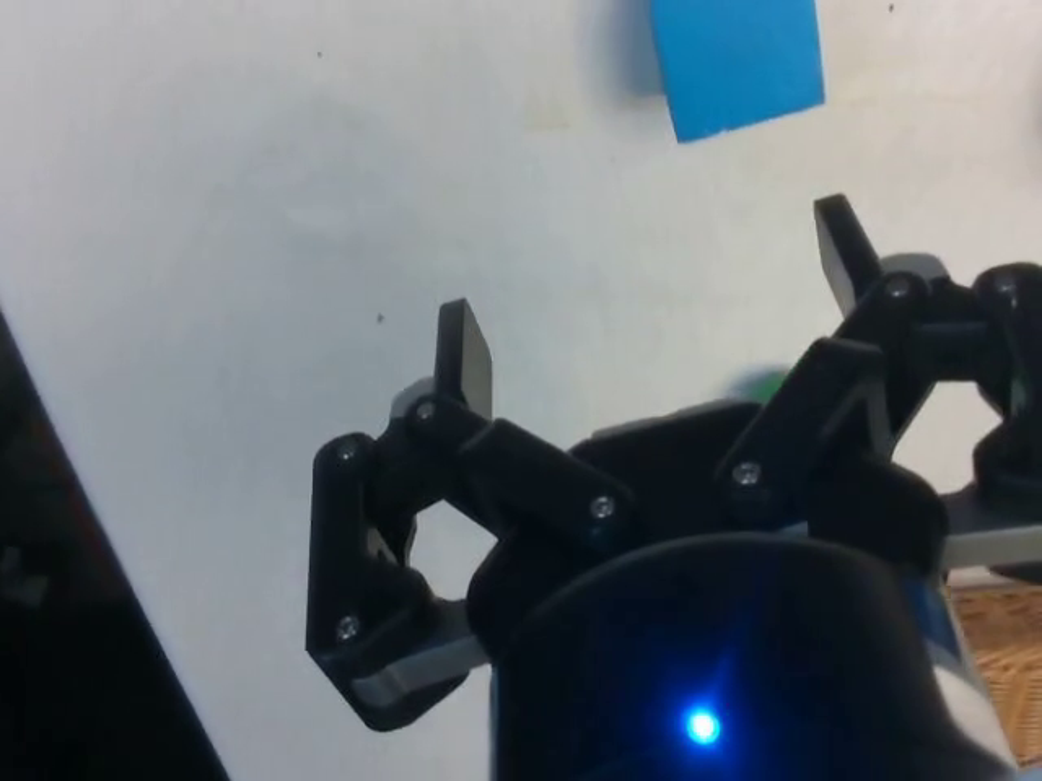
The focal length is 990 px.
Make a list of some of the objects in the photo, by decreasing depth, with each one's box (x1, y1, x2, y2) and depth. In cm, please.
green object: [731, 368, 788, 404]; 45.4 cm
blue block: [651, 0, 824, 142]; 32.0 cm

